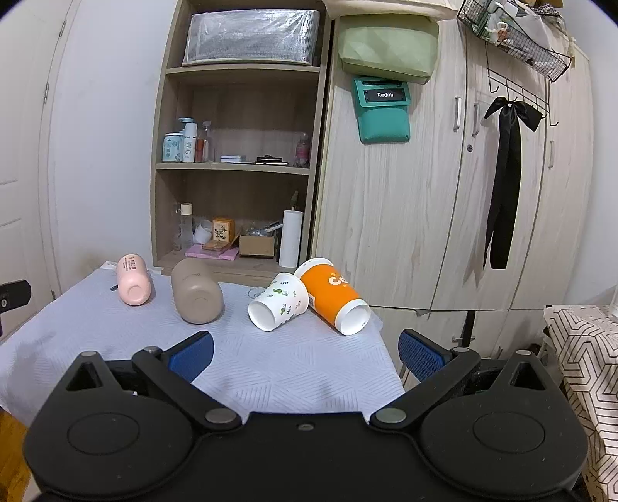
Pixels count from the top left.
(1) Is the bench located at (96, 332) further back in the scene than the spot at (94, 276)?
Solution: no
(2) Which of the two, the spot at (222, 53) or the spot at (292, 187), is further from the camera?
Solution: spot at (292, 187)
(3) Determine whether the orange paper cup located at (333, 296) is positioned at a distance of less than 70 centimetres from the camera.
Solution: yes
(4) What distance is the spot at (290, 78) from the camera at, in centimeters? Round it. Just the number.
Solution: 75
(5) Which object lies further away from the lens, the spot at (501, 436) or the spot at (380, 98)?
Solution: spot at (380, 98)
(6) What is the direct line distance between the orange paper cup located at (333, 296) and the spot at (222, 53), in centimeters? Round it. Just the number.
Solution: 73
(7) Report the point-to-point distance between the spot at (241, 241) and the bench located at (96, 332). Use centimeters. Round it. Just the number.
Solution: 63
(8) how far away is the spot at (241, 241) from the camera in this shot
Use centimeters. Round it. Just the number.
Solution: 94
